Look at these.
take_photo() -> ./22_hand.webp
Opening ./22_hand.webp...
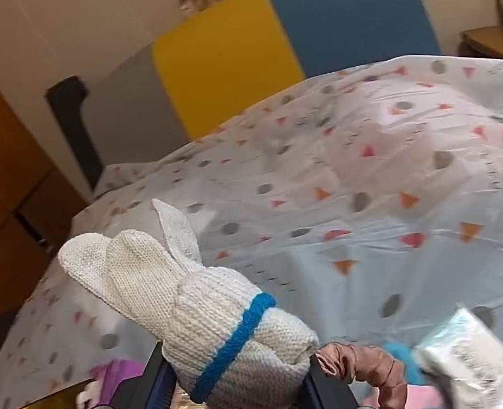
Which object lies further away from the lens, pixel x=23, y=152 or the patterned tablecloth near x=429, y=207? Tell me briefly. Pixel x=23, y=152, I'd say.
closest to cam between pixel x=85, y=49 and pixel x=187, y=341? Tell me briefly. pixel x=187, y=341
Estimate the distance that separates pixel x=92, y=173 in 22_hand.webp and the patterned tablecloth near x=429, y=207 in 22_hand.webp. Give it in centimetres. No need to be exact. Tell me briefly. Estimated: 120 cm.
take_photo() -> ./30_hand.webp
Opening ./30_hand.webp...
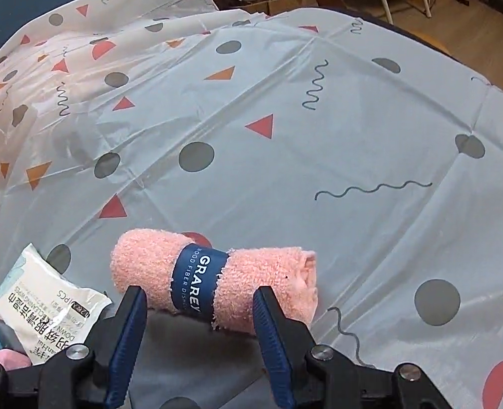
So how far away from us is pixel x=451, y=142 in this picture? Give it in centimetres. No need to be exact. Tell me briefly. Approximately 21 cm.
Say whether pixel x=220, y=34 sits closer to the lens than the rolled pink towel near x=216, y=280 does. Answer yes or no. No
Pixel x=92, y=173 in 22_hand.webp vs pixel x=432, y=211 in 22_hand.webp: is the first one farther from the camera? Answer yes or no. Yes
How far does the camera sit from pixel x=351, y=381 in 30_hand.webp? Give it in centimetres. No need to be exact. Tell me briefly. Estimated at 7 cm.
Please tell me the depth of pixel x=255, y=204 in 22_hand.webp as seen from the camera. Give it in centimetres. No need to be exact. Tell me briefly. The depth is 60 cm.
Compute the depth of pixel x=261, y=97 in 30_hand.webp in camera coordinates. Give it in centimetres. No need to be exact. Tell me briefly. Approximately 28 cm.
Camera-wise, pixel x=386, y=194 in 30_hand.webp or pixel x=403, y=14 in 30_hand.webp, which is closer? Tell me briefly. Pixel x=386, y=194 in 30_hand.webp is closer to the camera.
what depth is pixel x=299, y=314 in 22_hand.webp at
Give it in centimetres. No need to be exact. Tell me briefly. Roughly 35 cm.
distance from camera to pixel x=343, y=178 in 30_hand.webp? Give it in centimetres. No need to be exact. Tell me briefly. I'd say 22 cm.
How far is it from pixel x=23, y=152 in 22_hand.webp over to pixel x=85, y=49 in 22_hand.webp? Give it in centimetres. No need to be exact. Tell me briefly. ~58 cm
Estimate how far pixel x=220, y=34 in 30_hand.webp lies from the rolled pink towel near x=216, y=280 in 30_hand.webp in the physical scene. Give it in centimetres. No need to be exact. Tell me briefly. The distance is about 33 cm.
